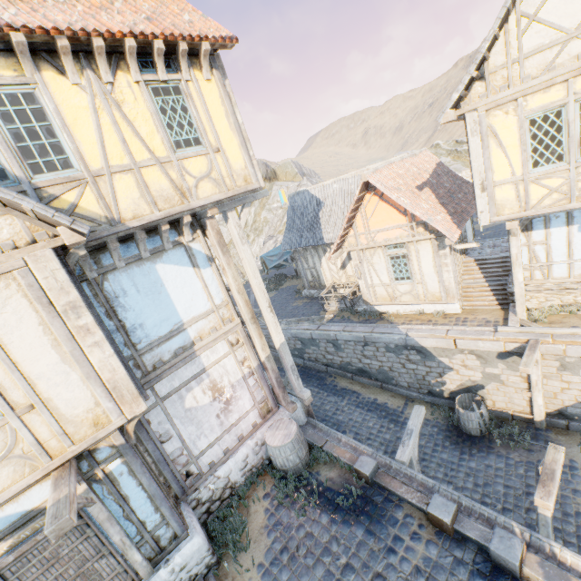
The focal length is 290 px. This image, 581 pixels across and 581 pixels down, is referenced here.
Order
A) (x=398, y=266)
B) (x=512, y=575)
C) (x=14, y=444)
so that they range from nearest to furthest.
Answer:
(x=14, y=444)
(x=512, y=575)
(x=398, y=266)

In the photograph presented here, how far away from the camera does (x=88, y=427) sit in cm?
466

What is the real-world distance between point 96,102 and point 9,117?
128 centimetres

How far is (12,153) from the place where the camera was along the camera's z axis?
434 centimetres

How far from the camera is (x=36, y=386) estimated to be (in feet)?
14.0

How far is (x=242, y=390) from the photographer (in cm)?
779

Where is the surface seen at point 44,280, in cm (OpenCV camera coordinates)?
(-358, -15, 423)

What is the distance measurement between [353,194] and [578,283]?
33.4 ft

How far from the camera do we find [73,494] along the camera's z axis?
397cm

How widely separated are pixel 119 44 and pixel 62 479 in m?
7.08

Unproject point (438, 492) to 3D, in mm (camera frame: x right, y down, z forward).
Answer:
(3090, 4204, 6047)

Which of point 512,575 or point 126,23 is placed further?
point 126,23

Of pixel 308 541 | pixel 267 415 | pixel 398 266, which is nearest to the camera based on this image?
pixel 308 541

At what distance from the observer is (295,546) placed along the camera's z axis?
6.03 m

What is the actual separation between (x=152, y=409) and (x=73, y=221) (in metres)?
4.26

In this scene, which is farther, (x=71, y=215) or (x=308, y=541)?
(x=308, y=541)

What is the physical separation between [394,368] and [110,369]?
36.1 feet

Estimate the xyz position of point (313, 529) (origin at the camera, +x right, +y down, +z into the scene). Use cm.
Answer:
(49, 510, 620)

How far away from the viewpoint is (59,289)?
434 centimetres

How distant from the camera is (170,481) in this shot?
656cm

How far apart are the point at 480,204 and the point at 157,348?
929 centimetres

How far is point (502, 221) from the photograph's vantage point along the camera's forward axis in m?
8.16

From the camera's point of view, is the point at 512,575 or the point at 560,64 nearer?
the point at 512,575
